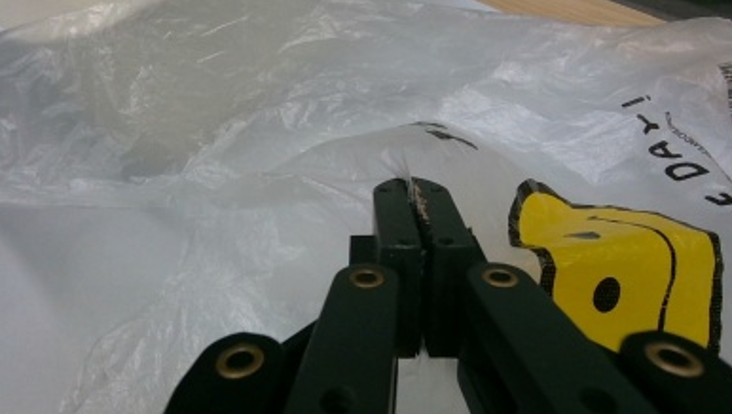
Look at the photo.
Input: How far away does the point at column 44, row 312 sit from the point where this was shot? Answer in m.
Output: Roughly 0.202 m
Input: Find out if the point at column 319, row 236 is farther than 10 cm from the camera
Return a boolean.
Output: True
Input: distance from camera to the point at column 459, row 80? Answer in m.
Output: Roughly 0.252 m
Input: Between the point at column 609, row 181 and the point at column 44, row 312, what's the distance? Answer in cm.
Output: Roughly 28.9 cm
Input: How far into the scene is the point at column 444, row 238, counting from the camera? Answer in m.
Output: Roughly 0.084 m
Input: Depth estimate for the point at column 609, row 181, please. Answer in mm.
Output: Roughly 206 mm
